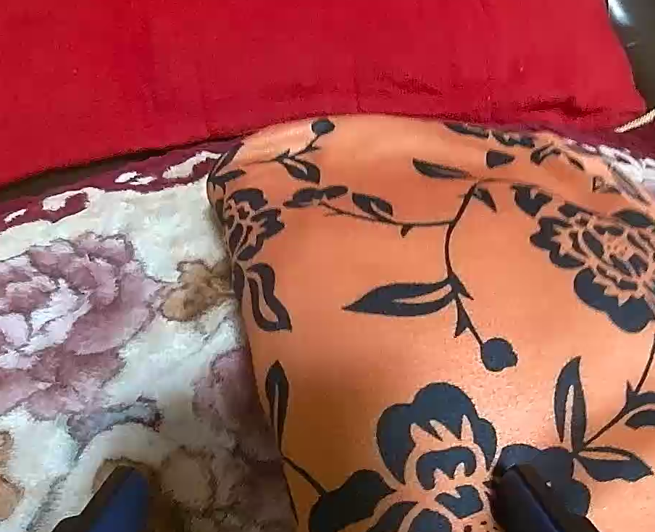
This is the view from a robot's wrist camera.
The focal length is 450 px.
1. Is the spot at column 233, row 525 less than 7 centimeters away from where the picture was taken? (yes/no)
no
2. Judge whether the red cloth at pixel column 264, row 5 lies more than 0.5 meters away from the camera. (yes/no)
no
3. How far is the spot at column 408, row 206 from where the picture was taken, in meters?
0.187 meters
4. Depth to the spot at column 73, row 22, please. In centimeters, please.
32.1 centimeters
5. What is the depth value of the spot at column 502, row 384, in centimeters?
12.7 centimeters
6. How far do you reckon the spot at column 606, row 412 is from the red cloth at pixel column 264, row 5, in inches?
16.3 inches
